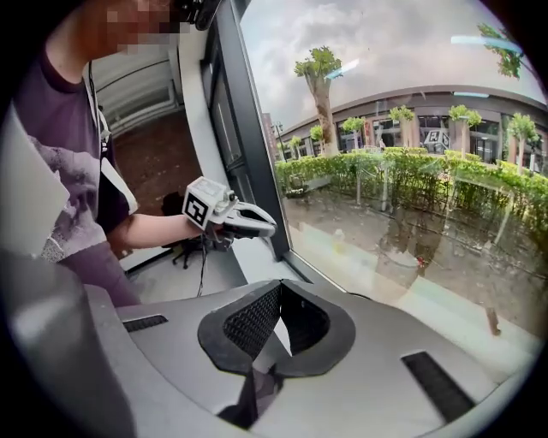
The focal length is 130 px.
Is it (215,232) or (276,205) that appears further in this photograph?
(276,205)

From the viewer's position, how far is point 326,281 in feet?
1.841

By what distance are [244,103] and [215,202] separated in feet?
1.751

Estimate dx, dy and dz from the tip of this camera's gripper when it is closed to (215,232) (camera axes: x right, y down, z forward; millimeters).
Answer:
(-120, -23, 145)

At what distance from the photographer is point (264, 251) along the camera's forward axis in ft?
2.903

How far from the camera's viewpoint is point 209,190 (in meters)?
0.242

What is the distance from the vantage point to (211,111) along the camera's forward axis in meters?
0.960

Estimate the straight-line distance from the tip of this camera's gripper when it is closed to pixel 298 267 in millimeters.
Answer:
607

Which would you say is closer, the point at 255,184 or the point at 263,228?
the point at 263,228

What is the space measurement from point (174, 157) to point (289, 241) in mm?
2116

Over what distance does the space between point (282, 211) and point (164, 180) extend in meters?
2.050

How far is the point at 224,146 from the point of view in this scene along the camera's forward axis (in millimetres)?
1035

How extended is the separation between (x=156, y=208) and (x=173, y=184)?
48.1 centimetres

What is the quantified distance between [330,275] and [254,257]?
48.1 centimetres

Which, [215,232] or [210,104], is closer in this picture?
[215,232]

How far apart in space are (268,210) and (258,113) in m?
0.469

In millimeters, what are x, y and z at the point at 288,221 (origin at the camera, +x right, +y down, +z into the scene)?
(74, 19, 772)

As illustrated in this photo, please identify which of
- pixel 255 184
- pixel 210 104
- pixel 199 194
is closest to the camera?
pixel 199 194

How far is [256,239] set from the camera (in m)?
1.029

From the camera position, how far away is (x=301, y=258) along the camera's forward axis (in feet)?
2.407

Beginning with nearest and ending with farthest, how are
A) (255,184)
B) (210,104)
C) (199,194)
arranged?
(199,194) → (255,184) → (210,104)

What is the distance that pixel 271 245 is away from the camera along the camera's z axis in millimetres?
722

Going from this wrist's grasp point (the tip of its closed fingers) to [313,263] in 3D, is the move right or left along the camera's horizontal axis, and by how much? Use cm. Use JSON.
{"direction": "right", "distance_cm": 21.0}

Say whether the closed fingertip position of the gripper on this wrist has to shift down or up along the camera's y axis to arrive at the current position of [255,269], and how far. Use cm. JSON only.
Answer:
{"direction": "down", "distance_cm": 25.6}

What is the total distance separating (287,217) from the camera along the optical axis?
0.771 metres

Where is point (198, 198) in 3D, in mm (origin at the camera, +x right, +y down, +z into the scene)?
(-146, -35, 217)

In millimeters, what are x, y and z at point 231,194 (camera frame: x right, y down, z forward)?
(-99, -51, 273)
